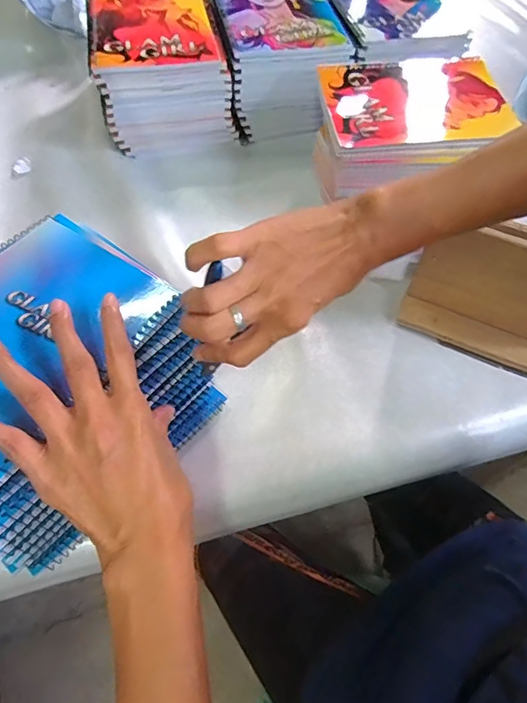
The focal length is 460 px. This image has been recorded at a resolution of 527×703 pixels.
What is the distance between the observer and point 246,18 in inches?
22.95

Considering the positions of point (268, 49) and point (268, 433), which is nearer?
point (268, 433)

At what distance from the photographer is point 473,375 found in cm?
45.0

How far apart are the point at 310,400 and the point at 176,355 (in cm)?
13.5

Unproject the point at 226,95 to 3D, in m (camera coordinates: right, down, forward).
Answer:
(-0.046, -0.322, 0.573)

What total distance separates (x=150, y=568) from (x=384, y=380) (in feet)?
0.907

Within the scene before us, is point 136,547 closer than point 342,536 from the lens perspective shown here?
Yes

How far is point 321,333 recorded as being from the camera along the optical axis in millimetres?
465

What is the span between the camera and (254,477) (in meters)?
0.377

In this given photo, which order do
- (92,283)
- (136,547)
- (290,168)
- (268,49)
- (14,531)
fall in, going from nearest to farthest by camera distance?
(136,547), (14,531), (92,283), (268,49), (290,168)

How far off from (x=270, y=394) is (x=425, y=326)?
0.176 metres

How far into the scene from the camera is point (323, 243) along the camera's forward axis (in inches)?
11.32

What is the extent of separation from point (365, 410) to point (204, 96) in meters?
0.433

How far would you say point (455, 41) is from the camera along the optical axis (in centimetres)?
59.7

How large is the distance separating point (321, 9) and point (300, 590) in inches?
28.51

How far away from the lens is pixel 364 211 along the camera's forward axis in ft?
0.945

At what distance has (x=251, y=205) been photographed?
59.2 centimetres

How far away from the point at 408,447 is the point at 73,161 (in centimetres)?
54.4

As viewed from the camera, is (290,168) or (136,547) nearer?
(136,547)

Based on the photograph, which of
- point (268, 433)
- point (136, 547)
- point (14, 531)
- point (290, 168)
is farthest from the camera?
point (290, 168)

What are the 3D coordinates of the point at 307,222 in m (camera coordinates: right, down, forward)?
(0.028, -0.082, 0.290)

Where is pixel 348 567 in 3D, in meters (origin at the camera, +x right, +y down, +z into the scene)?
(0.206, 0.522, 1.100)

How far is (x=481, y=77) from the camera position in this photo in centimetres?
52.8
